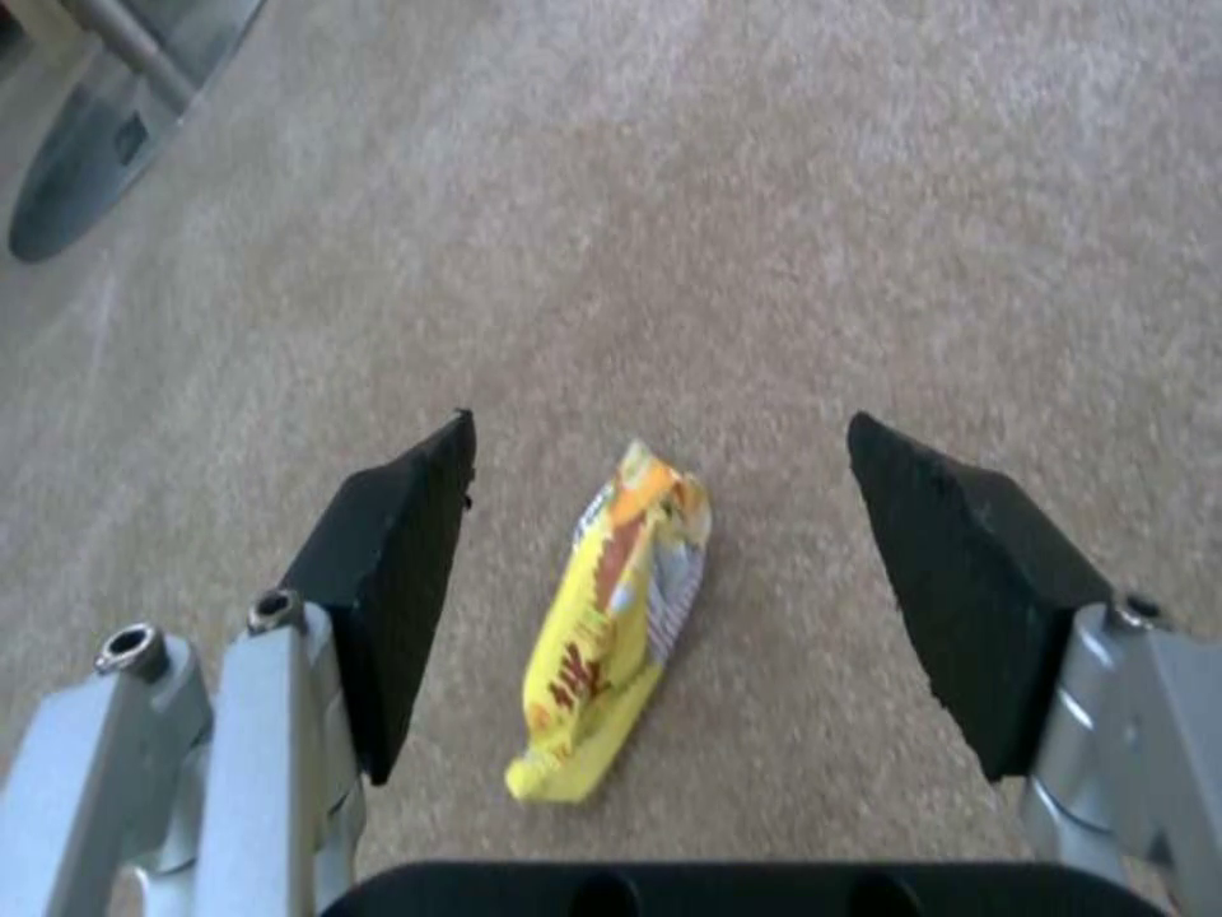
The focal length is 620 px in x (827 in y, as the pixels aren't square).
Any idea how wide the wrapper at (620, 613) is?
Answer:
5 centimetres.
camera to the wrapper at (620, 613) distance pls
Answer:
21 centimetres.
